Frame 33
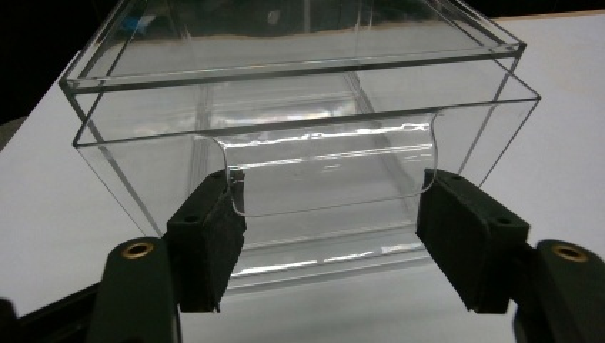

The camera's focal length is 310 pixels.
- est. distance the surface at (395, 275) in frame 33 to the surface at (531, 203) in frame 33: 0.110 m
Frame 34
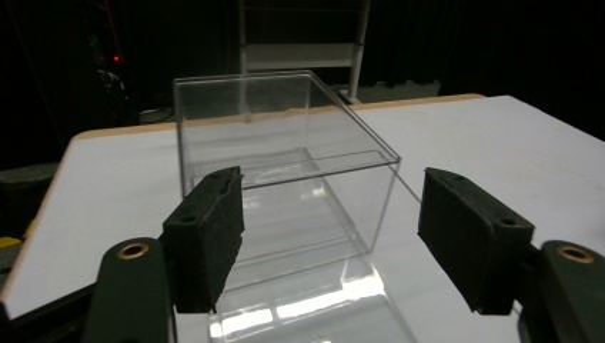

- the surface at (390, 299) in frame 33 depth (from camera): 0.162 m
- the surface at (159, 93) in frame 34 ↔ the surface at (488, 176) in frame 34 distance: 2.012 m
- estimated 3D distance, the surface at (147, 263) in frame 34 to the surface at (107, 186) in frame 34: 0.349 m
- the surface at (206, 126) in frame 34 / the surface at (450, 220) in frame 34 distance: 0.324 m
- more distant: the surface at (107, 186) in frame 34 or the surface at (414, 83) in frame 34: The surface at (414, 83) in frame 34
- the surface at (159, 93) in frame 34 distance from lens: 1.973 m
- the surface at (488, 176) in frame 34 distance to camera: 0.415 m
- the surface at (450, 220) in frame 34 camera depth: 0.084 m
